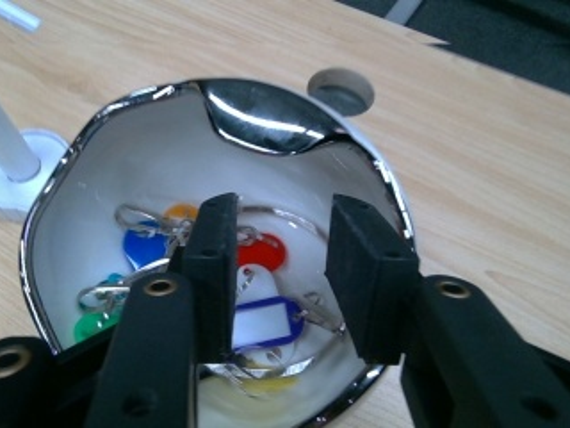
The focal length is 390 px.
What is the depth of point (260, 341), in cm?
17.0
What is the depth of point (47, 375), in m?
0.060
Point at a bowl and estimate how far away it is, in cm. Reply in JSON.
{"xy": [38, 241], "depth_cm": 13.3}
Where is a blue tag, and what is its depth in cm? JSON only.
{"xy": [141, 248], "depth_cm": 18.3}
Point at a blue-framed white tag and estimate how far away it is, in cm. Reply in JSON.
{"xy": [268, 323], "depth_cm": 17.3}
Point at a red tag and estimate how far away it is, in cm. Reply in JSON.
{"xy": [264, 257], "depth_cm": 19.1}
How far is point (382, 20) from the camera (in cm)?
32.2
